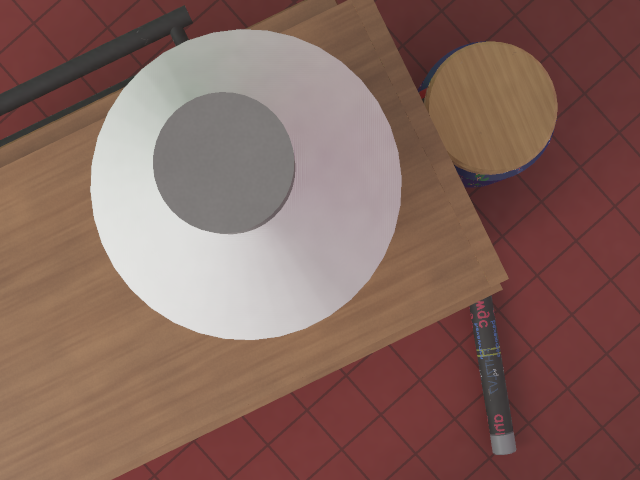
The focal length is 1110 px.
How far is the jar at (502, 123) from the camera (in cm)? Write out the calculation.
Physical size ~ 8.6 cm
Opposite edges: (465, 45), (525, 169)
Apparent size = sqrt((525 - 465)**2 + (169 - 45)**2) = 138 px
Distance from the camera = focal length * physical size / apparent size = 1110 * 8.6 / 138 = 69.2 cm
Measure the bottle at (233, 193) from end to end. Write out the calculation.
Physical size ~ 8.6 cm
Opposite edges: (122, 277), (369, 92)
Apparent size = sqrt((369 - 122)**2 + (277 - 92)**2) = 309 px
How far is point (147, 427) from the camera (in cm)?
54.4
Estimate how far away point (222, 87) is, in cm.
27.1
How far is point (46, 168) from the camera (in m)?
0.545
